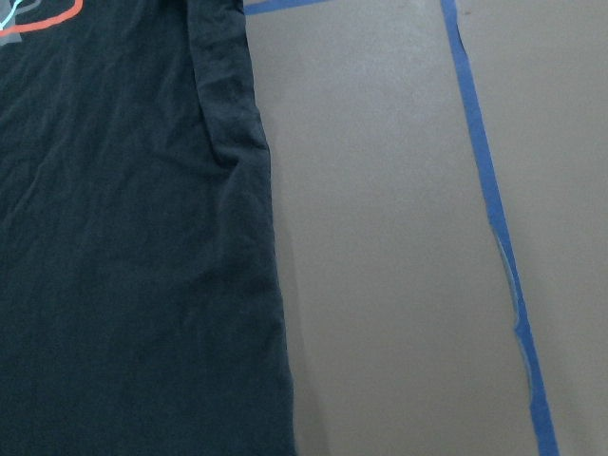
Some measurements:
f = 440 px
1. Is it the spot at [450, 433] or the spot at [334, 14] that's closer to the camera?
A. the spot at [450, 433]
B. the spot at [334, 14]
A
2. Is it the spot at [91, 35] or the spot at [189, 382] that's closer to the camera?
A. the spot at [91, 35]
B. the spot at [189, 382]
B
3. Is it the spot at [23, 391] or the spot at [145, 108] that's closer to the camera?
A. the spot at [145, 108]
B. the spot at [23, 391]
B
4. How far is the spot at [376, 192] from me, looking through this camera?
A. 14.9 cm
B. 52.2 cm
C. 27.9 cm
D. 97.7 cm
C
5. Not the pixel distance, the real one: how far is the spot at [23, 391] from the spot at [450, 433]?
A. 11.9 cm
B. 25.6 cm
B
